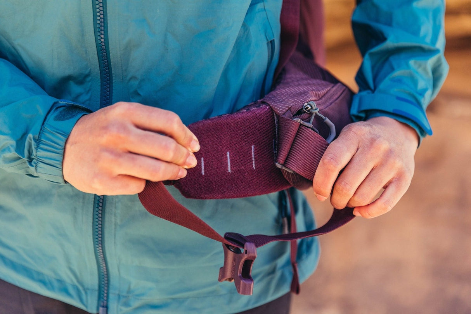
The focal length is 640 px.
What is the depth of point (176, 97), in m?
0.736
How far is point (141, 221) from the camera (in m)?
0.749
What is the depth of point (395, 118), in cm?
78.7
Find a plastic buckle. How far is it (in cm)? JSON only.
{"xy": [239, 263], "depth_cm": 67.1}
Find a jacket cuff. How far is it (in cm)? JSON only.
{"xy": [56, 139], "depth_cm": 64.2}
